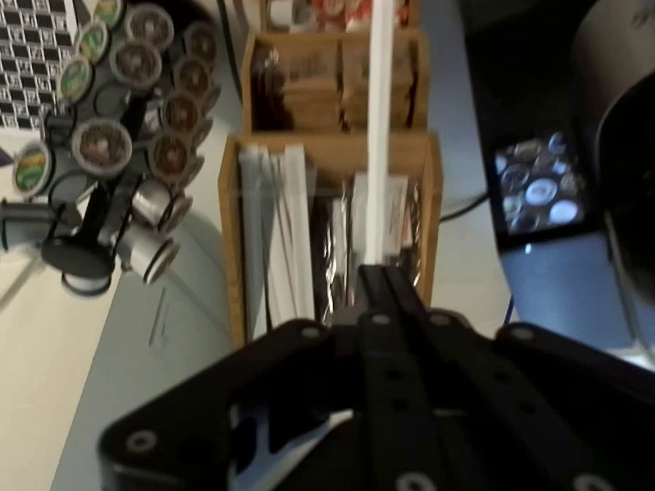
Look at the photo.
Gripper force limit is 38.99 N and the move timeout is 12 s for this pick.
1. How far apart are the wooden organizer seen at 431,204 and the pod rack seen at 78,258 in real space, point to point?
The straight-line distance between the wooden organizer seen at 431,204 and the pod rack seen at 78,258 is 12.3 inches.
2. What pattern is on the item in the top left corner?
black and white blocks
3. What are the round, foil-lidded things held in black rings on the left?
They look like single-serve coffee pods on a rack.
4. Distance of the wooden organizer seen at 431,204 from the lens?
By my estimate, the wooden organizer seen at 431,204 is 14.9 inches from the camera.
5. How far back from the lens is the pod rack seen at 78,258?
The distance between the lens and the pod rack seen at 78,258 is 17.4 inches.
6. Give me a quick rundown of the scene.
A black gripper is over a light countertop, with a long white stick-like item at its tip. Below it is a wooden organizer with several compartments holding white sticks and packets. A rack of coffee pods stands on the left, and dark equipment with a shiny rounded part is on the right.
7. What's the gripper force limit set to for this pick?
The gripper force limit is 38.99 N.
